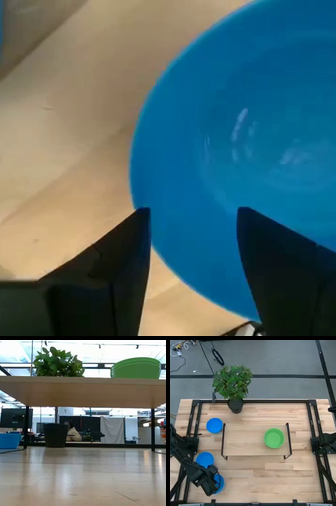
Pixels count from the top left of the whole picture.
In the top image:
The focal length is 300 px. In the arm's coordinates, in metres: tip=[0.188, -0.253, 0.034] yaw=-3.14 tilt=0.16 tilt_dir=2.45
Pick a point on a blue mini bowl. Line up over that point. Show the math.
Blue mini bowl: at (306, 160)
Where the gripper would land: (186, 196)
Error right in the picture ≈ 0.056 m
Error up in the picture ≈ 0.010 m
Picture right, in the arm's axes = (cos(yaw), sin(yaw)) = (cos(-3.14), sin(-3.14)) = (-1.000, -0.002)
Picture up, in the arm's axes = (-sin(yaw), cos(yaw)) = (0.002, -1.000)
Move = error right × picture right + error up × picture up = 0.056 × (-1.000, -0.002) + 0.010 × (0.002, -1.000) = (-0.056, -0.010) m
Goal = tip + move = (0.188, -0.253) + (-0.056, -0.010) = (0.132, -0.263) m
Length of the move = √((-0.056)² + (-0.010)²) = 0.057 m
Already lined up (within 0.02 m)? 0.057 ≥ 0.02, so no
